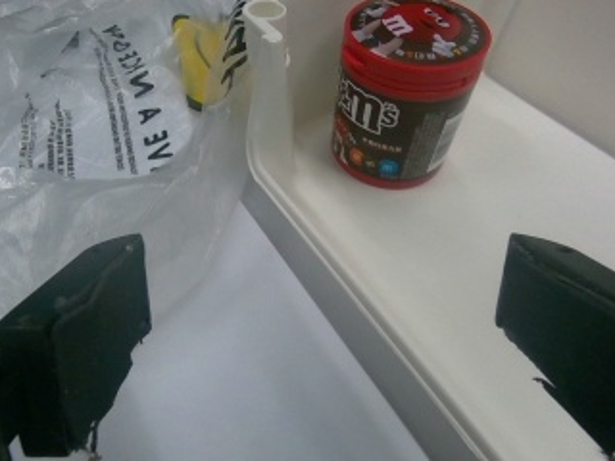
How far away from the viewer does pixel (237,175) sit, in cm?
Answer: In this image, the depth of pixel (237,175) is roughly 19.6 centimetres.
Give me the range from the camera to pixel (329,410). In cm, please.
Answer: Seen from the camera, pixel (329,410) lies at a depth of 16.1 centimetres.
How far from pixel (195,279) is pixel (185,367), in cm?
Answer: The actual distance between pixel (185,367) and pixel (195,279) is close to 3.6 centimetres.
